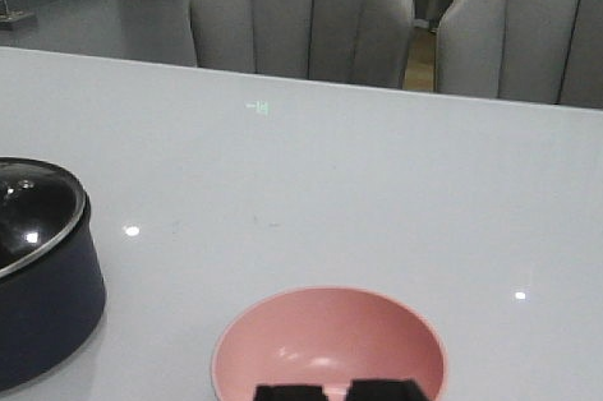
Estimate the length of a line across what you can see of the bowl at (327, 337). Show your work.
True size ≈ 13.0 cm
Opposite edges: (213, 356), (443, 356)
Size in the image = 443 − 213 = 230 px
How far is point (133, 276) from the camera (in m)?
0.520
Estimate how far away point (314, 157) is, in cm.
70.8
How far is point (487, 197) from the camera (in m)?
0.631
